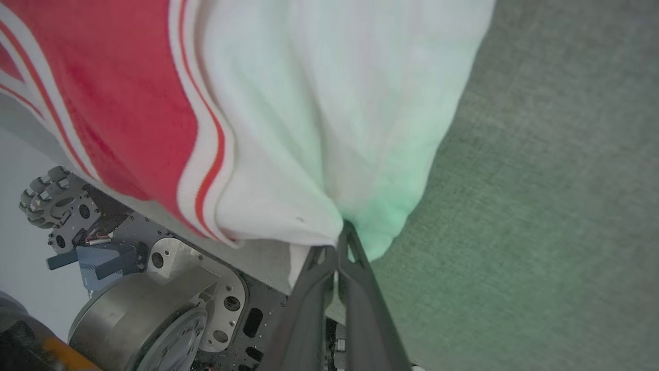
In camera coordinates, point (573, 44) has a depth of 2.6 inches.
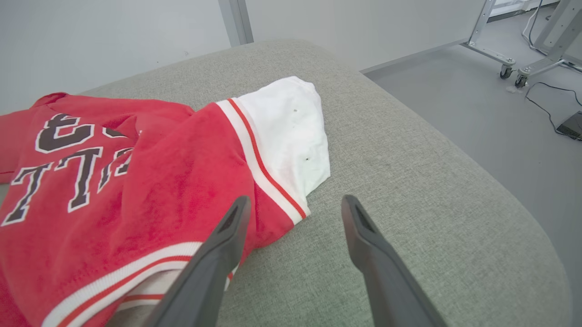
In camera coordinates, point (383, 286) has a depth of 2.6 inches.
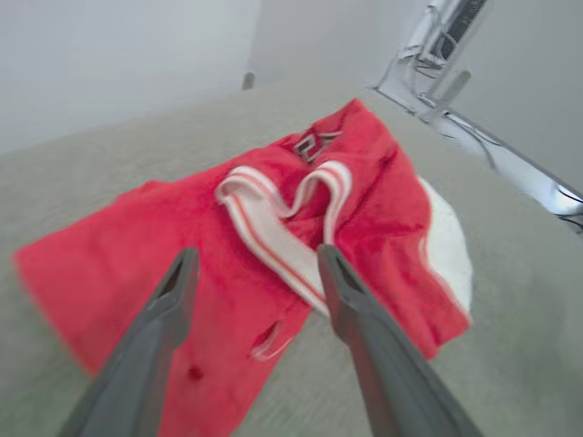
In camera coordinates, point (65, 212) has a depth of 7.7 inches.
